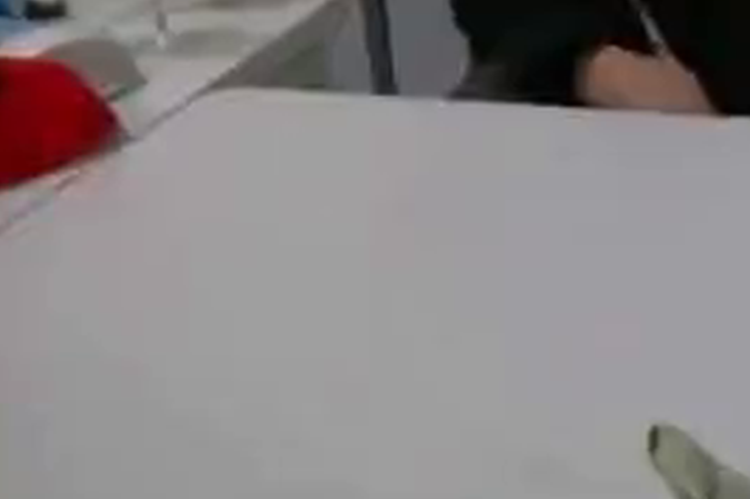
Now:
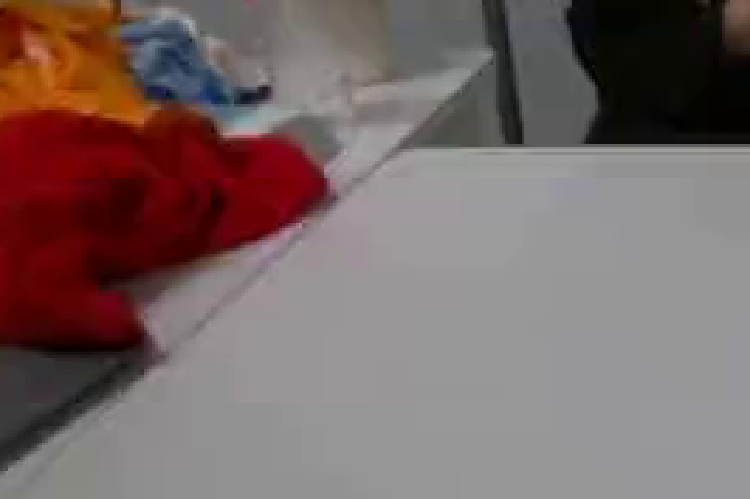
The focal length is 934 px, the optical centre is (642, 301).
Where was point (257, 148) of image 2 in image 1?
[22, 71]
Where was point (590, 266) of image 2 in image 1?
[426, 240]
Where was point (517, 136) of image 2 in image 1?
[385, 88]
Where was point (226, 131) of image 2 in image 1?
out of view
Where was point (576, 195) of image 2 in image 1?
[420, 154]
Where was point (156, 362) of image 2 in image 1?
out of view
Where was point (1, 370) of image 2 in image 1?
out of view
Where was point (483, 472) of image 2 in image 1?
out of view
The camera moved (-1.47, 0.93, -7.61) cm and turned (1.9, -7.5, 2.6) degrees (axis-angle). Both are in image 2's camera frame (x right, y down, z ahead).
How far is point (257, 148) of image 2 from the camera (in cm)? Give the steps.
Same point in image 1: (22, 71)
Lens distortion: too large to triangulate
Depth ~ 64.1 cm
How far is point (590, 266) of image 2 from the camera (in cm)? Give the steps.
Same point in image 1: (426, 240)
Lens distortion: small
Without the rotation = (426, 240) rotated by (-1.9, 7.5, -2.6) degrees = (550, 279)
Disparity in x = 550 - 590 = -40 px
Pixels from centre = 550 - 642 = -92 px
Depth = (focal length * move right - pixels from centre * move ahead) / disparity = (934 * (-1.47) - (-92) * (-7.61)) / (-40) = (-1372.98 - 700.12) / (-40) = -2073.1 / (-40) = 51.8 cm
